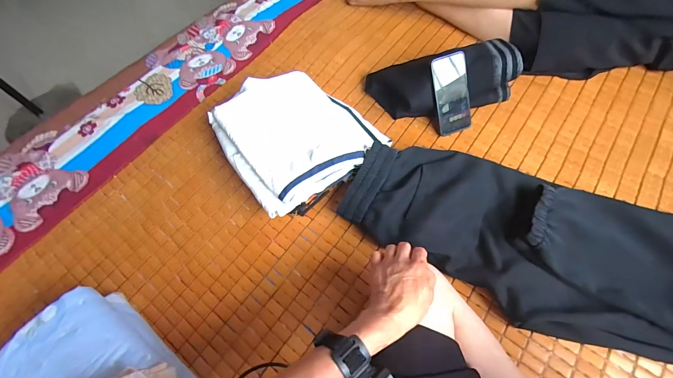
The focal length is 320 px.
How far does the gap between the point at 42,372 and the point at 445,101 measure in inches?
31.69

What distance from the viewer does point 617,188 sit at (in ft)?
2.114

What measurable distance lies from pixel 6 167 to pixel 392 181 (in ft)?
2.920

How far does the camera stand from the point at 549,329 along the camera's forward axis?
1.661 ft

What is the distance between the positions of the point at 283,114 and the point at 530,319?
57.7 cm

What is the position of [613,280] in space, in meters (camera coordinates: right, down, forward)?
(0.463, 0.153, 0.532)

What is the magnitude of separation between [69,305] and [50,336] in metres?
0.042

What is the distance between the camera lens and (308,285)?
57.6 centimetres

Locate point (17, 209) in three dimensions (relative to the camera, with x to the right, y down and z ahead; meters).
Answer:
(-0.658, 0.043, 0.653)

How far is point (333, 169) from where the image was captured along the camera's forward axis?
0.584 m

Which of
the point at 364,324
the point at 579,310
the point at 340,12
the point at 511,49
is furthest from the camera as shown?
the point at 340,12

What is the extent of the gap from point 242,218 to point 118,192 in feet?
0.954

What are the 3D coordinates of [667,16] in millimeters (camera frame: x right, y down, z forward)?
(719, -374, 699)

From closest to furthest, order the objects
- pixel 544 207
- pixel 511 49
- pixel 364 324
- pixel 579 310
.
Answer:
pixel 364 324, pixel 579 310, pixel 544 207, pixel 511 49

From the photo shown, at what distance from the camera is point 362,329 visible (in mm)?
356

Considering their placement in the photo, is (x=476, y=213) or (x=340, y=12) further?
(x=340, y=12)

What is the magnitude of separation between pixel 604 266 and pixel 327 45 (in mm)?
789

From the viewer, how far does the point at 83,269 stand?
0.617m

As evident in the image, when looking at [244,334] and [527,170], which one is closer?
[244,334]

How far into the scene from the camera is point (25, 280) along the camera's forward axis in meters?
0.608

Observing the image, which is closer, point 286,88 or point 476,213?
point 476,213

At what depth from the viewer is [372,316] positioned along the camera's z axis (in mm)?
373

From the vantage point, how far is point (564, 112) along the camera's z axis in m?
0.748
